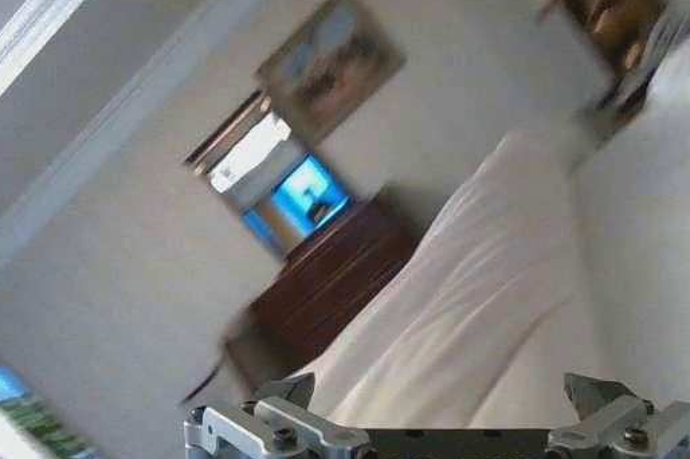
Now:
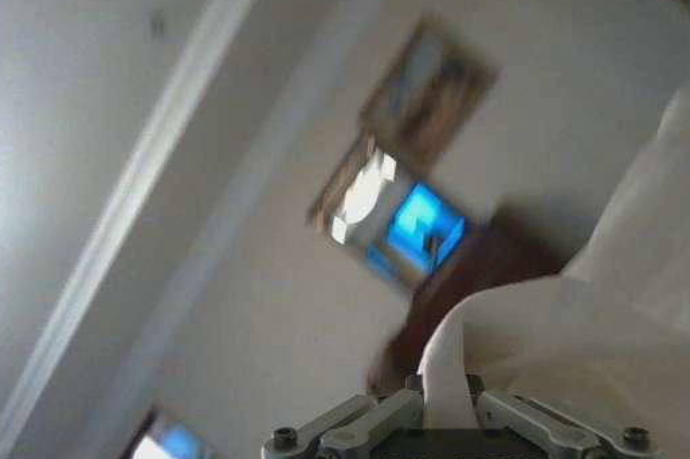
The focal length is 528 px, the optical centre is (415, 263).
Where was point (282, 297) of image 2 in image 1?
[146, 240]
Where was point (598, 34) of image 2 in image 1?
[502, 44]
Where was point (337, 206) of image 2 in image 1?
[221, 156]
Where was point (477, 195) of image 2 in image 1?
[365, 172]
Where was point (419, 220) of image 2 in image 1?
[307, 188]
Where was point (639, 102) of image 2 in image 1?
[527, 117]
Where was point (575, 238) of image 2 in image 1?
hidden
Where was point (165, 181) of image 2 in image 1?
[23, 91]
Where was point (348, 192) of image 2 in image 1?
[235, 146]
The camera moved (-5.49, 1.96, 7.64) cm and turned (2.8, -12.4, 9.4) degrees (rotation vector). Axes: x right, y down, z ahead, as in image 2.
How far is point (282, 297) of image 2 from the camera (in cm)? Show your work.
Match in image 1: (146, 240)
Lens distortion: small
Without the rotation = (146, 240) rotated by (-2.8, 12.4, -9.4) degrees = (279, 298)
Parallax in x = 279 − 282 = -3 px, too small to triangulate
Estimated depth ≈ 380.0 cm
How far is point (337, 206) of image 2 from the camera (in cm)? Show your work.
Match in image 1: (221, 156)
Lens distortion: small
Without the rotation = (221, 156) rotated by (-2.8, 12.4, -9.4) degrees = (332, 210)
Parallax in x = 332 − 337 = -5 px, too small to triangulate
Estimated depth ≈ 352.1 cm
